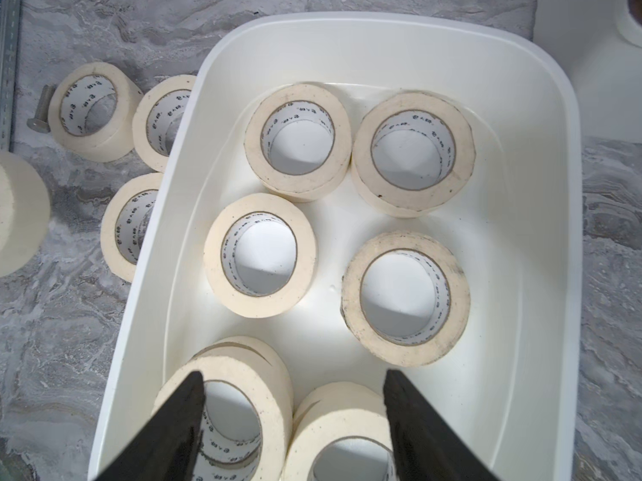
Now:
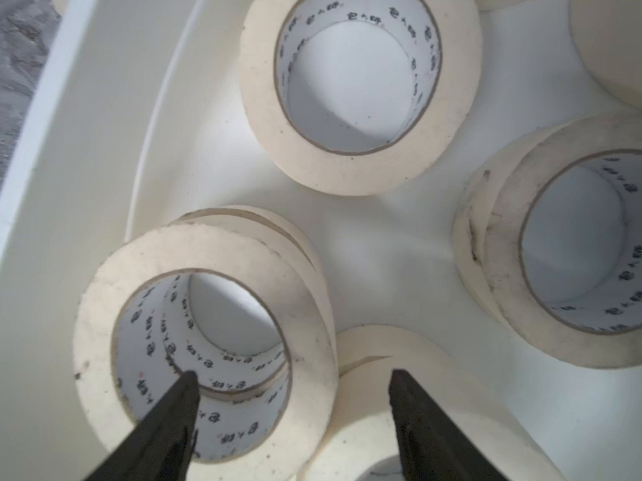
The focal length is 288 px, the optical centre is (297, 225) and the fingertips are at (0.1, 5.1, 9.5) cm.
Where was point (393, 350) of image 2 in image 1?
[324, 394]
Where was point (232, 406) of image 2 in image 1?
[243, 468]
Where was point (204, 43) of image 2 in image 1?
[187, 264]
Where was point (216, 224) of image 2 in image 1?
[208, 355]
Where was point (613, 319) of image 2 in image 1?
[428, 333]
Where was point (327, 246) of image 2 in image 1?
[278, 345]
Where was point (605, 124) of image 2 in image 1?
[375, 242]
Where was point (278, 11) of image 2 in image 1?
[218, 240]
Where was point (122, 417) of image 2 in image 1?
out of view
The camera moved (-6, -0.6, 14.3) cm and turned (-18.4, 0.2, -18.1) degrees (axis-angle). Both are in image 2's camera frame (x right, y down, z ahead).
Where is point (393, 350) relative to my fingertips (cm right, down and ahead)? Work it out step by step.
In image 1: (324, 394)
Lens distortion: small
Corrected for the turn = (324, 394) rotated by (18.4, -0.2, 18.1) degrees = (286, 287)
Disparity in x = 286 - 393 = -107 px
Pixels from centre = 286 - 297 = -11 px
Depth = (focal length · move right - pixels from centre · move ahead) / disparity = (288 · (-6) - (-11) · 14.3) / (-107) = (-1728 - (-157.3)) / (-107) = -1570.7 / (-107) = 14.7 cm
Right of the camera ≈ 5.0 cm
Down from the camera ≈ 6.0 cm
From the fingertips = (right, down, depth) - fingertips = (5.0, 6.0, 14.7) - (0.1, 5.1, 9.5) = (4.9, 0.9, 5.2) cm
Is that point where the fingertips would close? no
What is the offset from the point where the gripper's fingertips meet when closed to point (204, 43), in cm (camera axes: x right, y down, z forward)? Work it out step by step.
In image 1: (187, 264)
Lens distortion: small, but non-square pixels can throw off triangulation
Depth ≈ 15.5 cm
Right of the camera ≈ -5.0 cm
Down from the camera ≈ -9.1 cm
From the fingertips = (right, down, depth) - fingertips = (-5.0, -9.1, 15.5) - (0.1, 5.1, 9.5) = (-5.1, -14.2, 6.0) cm
Is that point where the fingertips would close? no
